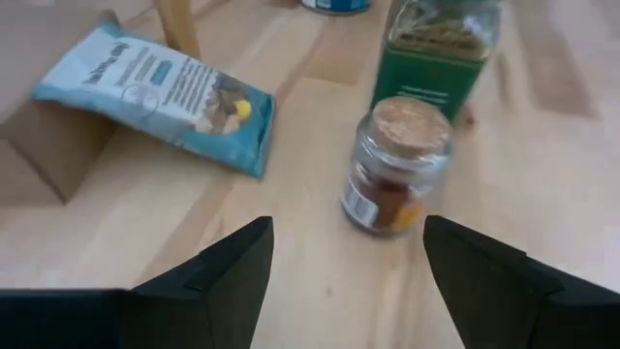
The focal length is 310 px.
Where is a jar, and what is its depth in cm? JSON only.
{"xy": [401, 149], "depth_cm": 12.4}
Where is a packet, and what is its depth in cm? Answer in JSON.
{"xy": [121, 77], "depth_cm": 15.1}
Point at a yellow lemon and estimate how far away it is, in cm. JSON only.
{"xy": [242, 105], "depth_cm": 18.9}
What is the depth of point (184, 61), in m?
0.18
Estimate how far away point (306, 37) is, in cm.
31.2
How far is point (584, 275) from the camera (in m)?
0.16
